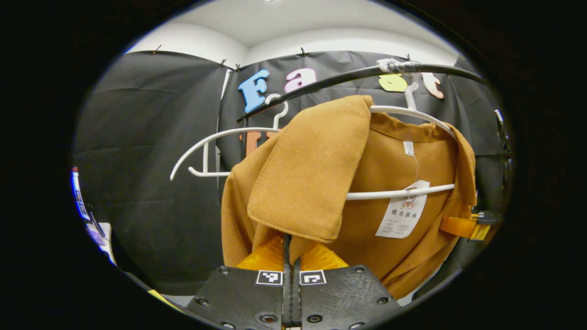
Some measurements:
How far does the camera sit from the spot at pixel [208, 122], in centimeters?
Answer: Depth: 75.1 cm.
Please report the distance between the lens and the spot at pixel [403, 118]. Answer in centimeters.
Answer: Looks like 52.4 cm.
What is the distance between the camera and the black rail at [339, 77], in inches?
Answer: Maybe 6.2 in.
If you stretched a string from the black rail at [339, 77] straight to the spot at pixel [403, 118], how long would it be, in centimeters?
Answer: Around 61.3 cm, point to point.
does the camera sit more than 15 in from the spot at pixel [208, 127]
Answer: Yes
